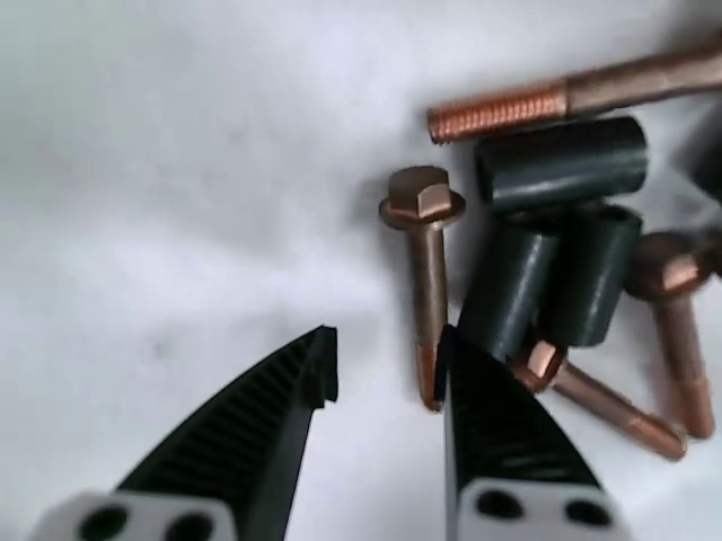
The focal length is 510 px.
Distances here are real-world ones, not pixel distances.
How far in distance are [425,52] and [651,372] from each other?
0.120 metres

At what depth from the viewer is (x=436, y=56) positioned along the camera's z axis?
125 mm

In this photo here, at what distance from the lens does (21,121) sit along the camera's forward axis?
131 mm

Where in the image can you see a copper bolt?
(428, 276)

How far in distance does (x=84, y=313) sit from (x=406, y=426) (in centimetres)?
10.8

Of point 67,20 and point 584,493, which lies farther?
point 67,20

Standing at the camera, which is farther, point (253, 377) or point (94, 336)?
point (94, 336)

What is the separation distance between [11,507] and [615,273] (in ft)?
0.729

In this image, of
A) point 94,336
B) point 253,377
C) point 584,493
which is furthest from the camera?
point 94,336

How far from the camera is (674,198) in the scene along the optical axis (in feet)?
0.457

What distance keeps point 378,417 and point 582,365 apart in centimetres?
6.7

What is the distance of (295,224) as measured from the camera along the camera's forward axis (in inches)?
5.60

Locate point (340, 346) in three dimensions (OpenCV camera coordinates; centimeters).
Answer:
(-0.6, 2.4, 15.9)

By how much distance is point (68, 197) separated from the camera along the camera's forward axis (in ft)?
0.457

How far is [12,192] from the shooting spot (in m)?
0.139

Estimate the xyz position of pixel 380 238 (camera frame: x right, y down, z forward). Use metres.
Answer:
(0.006, -0.009, 0.144)

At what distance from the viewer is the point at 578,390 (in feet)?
0.497

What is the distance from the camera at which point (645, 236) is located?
137mm
